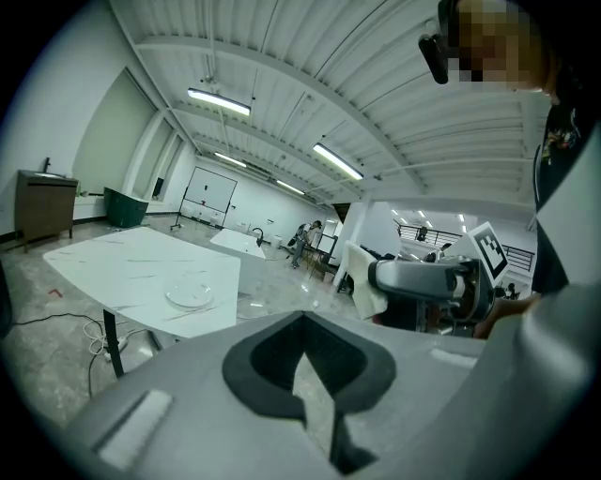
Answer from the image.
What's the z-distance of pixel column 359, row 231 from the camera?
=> 12 feet or so.
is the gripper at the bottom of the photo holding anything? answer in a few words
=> nothing that i can see
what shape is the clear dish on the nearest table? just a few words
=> round
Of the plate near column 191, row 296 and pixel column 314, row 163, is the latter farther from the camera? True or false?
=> true
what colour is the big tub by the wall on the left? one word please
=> green
